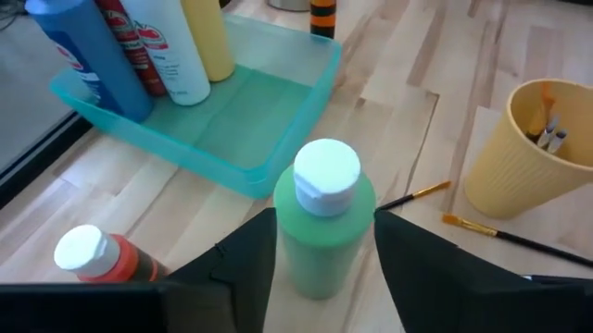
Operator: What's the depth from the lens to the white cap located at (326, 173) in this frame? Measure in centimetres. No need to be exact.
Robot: 12 cm or so.
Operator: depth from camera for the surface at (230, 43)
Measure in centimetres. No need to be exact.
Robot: Maybe 38 cm.
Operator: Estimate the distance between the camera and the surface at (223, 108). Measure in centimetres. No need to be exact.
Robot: 36 cm or so.
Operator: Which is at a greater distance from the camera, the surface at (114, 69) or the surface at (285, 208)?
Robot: the surface at (114, 69)
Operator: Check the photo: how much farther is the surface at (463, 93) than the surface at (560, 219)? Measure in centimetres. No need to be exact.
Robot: 9 cm farther.
